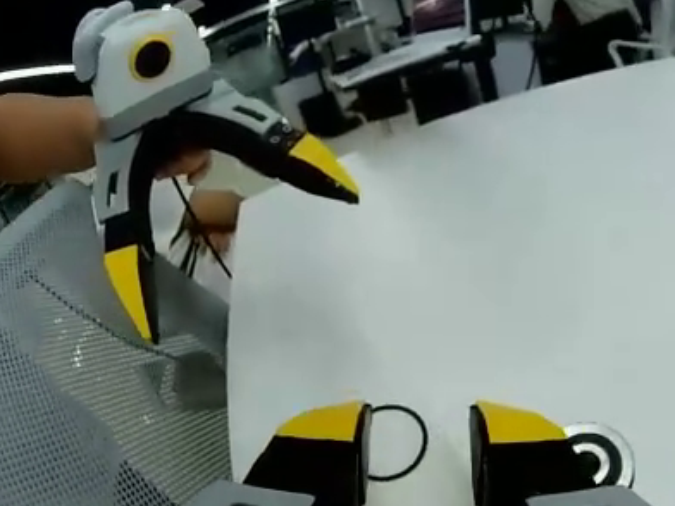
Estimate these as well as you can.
Prompt: How far back from the lens is point <191, 102>? [mm] Roughly is fine.
Response: roughly 211 mm

Prompt: How far back from the lens is point <672, 176>? [mm] Roughly is fine.
Response: roughly 219 mm

Prompt: How far back from the lens is point <541, 233>? [mm] Roughly is fine.
Response: roughly 241 mm

Prompt: How far back from the lens is point <334, 47>? [mm] Roughly is fine.
Response: roughly 3216 mm

Prompt: How far back from the lens is point <672, 76>? [mm] Roughly is fine.
Response: roughly 416 mm

